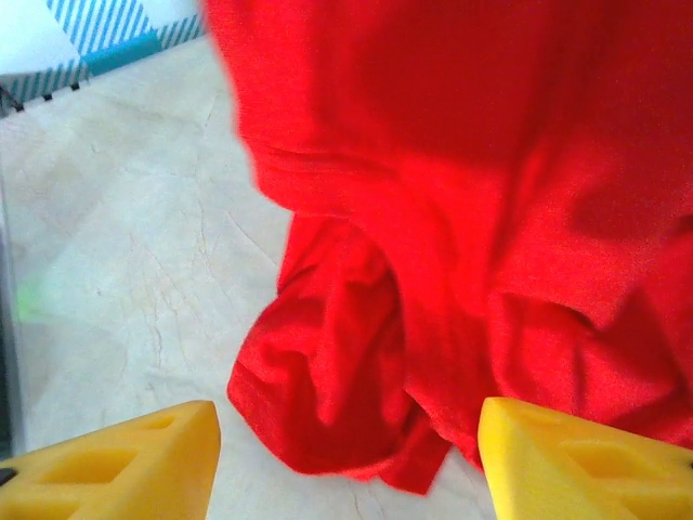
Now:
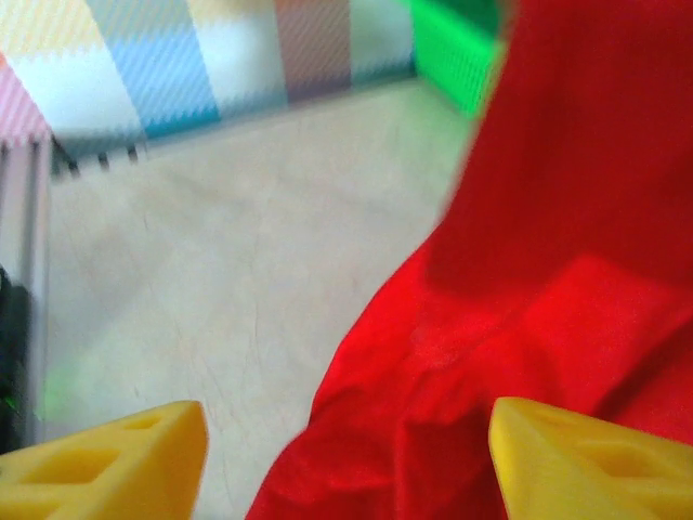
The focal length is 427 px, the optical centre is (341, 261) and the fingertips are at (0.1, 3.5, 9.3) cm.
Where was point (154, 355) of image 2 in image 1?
[111, 260]
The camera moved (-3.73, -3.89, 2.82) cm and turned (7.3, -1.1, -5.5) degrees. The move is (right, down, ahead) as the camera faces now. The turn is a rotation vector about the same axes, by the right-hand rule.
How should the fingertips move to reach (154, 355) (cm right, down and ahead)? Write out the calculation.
Same point in image 1: (111, 260)
Lens distortion: small
With the camera's turn undone = (111, 260) rotated by (-7.3, 1.1, 5.5) degrees = (119, 293)
Disparity in y = 293 - 355 = -62 px
Pixels from centre = 293 - 261 = 32 px
Depth = (focal length * move down - pixels from centre * move ahead) / disparity = (427 * (-3.89) - 32 * 2.82) / (-62) = (-1661.03 - 90.24) / (-62) = -1751.27 / (-62) = 28.2 cm
Right of the camera ≈ -12.5 cm
Down from the camera ≈ 6.3 cm
Offset = (right, down, depth) - fingertips = (-12.5, 6.3, 28.2) - (0.1, 3.5, 9.3) = (-12.6, 2.8, 18.9) cm
Between the fingers? no
